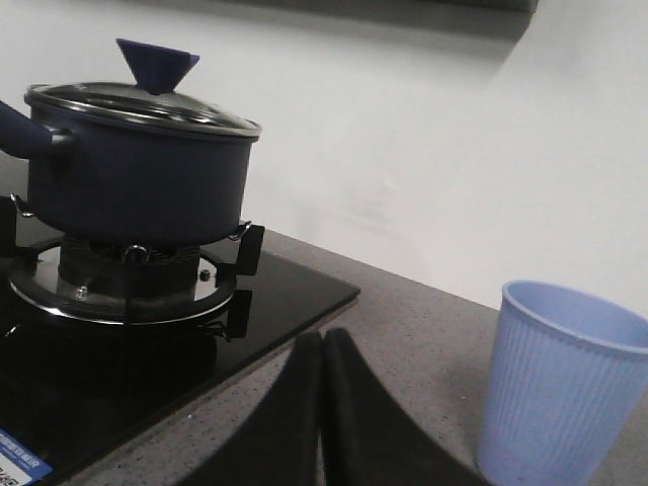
Seen from the camera, pixel <114, 240> lies at a depth of 13.3 inches.
The camera depth at pixel <92, 379> is 11.5 inches.
In the comparison between pixel <169, 299> and pixel <597, 318>, the closer to the camera is pixel <597, 318>.
